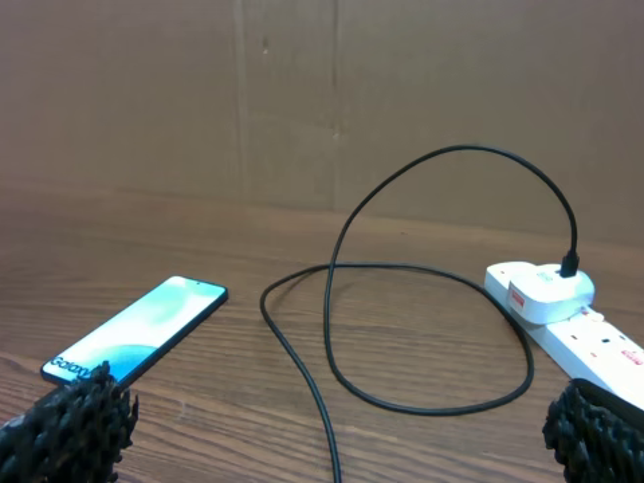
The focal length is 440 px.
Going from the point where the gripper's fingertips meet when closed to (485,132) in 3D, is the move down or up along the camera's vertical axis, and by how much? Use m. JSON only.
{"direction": "up", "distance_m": 0.176}

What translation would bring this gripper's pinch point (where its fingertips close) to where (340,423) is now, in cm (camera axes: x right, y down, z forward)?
(0.7, 9.6, 21.7)

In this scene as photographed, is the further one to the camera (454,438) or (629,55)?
(629,55)

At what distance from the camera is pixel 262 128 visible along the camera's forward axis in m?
0.639

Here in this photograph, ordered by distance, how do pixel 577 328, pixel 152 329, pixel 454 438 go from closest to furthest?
pixel 454 438 → pixel 577 328 → pixel 152 329

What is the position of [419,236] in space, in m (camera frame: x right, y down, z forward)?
(0.131, -0.006, 0.576)

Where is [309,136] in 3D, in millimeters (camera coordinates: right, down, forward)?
(-17, -150, 622)

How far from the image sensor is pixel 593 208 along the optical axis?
0.546 m

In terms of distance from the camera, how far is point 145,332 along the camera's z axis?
39.8cm

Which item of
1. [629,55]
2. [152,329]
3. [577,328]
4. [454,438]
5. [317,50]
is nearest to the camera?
[454,438]

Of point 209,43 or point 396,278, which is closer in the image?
point 396,278

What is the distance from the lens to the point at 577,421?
0.086m

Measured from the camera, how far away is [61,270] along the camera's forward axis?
1.703 feet

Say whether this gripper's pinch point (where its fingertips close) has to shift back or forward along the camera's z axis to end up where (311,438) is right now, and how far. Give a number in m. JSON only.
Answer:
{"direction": "forward", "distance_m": 0.208}

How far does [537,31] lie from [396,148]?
0.216 m

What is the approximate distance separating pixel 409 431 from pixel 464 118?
1.321ft

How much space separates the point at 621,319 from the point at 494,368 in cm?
16.1

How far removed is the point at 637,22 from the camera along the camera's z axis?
456 millimetres

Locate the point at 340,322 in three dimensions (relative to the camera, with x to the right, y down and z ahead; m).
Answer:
(0.018, 0.077, 0.416)

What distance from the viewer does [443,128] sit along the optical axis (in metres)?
0.563

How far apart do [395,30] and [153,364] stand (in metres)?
0.462

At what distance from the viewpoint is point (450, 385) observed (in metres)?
0.339

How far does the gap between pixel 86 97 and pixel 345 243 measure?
19.02 inches

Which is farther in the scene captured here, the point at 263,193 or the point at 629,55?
the point at 263,193

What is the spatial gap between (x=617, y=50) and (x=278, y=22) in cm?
41.4

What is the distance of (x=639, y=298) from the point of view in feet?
1.435

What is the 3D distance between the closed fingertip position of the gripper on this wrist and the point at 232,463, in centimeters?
23.1
